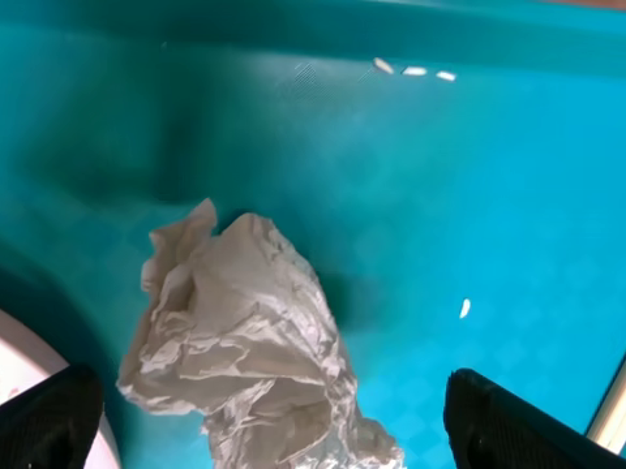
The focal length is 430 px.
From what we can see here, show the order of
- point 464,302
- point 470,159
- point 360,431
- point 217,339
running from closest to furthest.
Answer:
1. point 217,339
2. point 360,431
3. point 470,159
4. point 464,302

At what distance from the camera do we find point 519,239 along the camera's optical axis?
0.154 meters

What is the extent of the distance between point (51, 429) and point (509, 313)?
152 millimetres

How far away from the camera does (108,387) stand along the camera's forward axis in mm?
145

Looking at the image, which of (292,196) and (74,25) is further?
(292,196)

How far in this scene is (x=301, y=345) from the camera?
0.314ft

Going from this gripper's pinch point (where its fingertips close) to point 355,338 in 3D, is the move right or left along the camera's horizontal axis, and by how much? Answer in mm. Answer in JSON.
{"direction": "right", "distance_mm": 25}

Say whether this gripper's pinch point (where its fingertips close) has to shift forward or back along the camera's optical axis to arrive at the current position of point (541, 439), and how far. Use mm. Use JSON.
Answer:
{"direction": "back", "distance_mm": 28}

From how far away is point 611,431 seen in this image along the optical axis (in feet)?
0.638

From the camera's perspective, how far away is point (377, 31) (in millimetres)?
115

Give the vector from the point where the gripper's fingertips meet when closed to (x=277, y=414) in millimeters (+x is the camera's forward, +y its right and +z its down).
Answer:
(8, 1, 10)

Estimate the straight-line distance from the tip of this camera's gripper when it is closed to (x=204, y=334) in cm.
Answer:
2.1

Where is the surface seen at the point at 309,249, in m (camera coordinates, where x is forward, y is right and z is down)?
(0.139, -0.001, 0.005)

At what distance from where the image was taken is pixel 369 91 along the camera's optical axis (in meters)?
0.125

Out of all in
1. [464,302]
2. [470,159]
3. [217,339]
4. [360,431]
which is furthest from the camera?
[464,302]

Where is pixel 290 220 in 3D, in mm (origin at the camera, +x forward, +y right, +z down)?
(135, -7, -4)

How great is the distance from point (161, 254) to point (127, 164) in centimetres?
3.8

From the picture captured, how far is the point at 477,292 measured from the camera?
0.520 ft

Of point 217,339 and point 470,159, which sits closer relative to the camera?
point 217,339

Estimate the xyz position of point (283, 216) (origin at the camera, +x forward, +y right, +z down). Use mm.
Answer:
(134, -9, -6)

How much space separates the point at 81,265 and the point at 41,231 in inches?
0.61

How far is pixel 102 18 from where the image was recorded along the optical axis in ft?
0.339

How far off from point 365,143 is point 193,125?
0.169 ft

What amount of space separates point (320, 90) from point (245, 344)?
74mm

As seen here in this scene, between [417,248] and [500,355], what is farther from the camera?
[500,355]

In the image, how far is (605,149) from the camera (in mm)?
148

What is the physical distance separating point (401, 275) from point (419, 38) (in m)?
0.075
